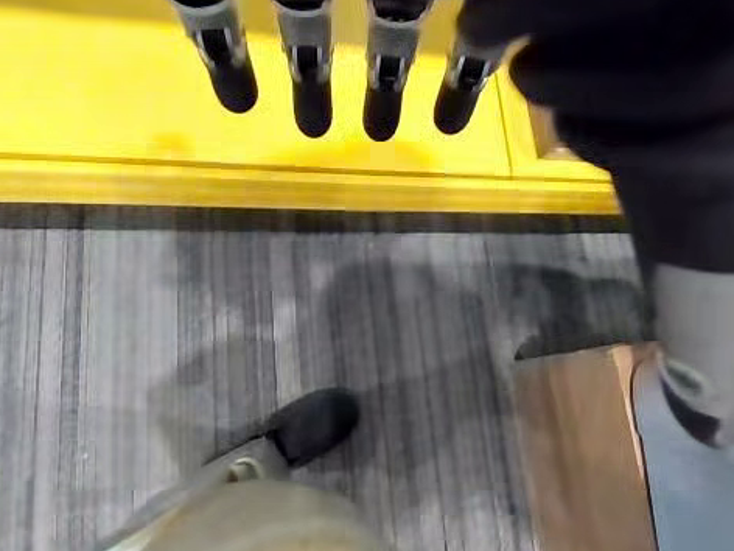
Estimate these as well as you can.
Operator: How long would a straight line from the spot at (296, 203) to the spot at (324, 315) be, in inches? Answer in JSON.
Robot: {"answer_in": 7.9}
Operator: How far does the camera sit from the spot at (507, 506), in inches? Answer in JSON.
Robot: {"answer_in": 23.7}
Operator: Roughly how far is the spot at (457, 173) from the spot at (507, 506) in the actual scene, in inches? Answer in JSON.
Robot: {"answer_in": 16.4}
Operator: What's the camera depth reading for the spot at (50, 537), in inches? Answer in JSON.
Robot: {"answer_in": 19.3}
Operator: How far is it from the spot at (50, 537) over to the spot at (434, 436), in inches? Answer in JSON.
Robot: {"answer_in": 17.3}
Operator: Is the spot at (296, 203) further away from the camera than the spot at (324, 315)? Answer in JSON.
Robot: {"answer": false}
